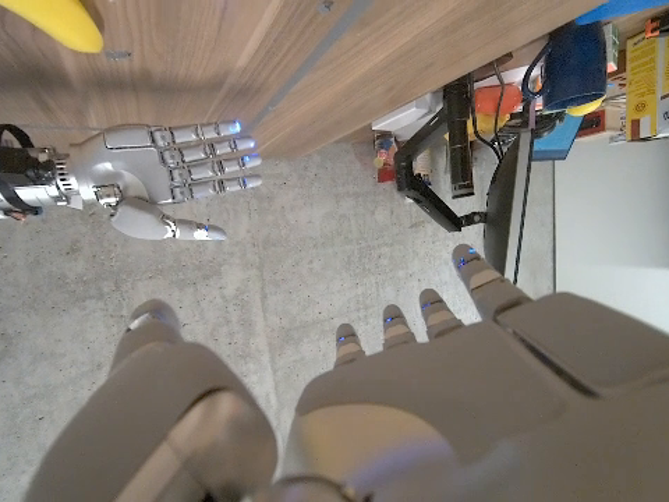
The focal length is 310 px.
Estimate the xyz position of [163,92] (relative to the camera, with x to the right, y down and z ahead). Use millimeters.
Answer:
(-239, -203, 441)

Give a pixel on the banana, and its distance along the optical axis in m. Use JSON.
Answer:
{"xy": [60, 21], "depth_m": 0.240}

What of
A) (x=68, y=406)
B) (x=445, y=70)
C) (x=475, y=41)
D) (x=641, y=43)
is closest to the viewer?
(x=475, y=41)

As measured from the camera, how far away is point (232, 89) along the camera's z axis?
459mm

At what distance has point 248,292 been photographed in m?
0.91

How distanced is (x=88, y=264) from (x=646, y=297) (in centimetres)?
249.4

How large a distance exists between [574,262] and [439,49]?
210.2 cm

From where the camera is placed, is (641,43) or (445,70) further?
(641,43)

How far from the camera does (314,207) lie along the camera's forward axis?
3.397 feet

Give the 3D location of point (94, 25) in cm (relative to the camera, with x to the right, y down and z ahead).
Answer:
(-21.0, -18.0, 27.6)

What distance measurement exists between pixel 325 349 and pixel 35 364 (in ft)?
2.46

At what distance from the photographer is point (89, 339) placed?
708 mm

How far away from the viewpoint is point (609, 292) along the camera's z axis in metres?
1.83

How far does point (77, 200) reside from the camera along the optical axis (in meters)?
0.35

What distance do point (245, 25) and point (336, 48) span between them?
0.373 ft

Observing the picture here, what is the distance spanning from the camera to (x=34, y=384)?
2.153 feet

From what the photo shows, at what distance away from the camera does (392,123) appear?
0.76m

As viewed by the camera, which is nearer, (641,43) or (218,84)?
(218,84)
